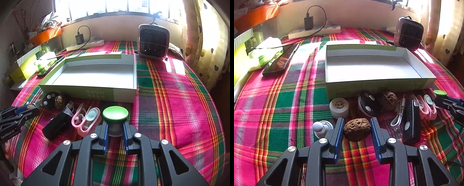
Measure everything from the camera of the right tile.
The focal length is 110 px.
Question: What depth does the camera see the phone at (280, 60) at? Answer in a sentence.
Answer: The distance between the lens and the phone at (280, 60) is 255 mm.

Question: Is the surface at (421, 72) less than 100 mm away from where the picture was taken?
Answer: no

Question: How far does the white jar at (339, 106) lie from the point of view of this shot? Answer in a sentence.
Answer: The image puts the white jar at (339, 106) at a depth of 143 mm.

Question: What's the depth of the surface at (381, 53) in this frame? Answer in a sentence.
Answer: Measured from the camera, the surface at (381, 53) is 282 mm away.

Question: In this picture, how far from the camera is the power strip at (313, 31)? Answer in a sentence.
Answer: Measured from the camera, the power strip at (313, 31) is 406 mm away.

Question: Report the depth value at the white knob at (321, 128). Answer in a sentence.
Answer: Looking through the camera, the white knob at (321, 128) is about 110 mm away.

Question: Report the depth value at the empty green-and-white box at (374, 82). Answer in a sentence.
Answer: The distance from the camera to the empty green-and-white box at (374, 82) is 159 mm.

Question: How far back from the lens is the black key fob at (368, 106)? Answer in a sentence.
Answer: From where the picture was taken, the black key fob at (368, 106) is about 145 mm away.

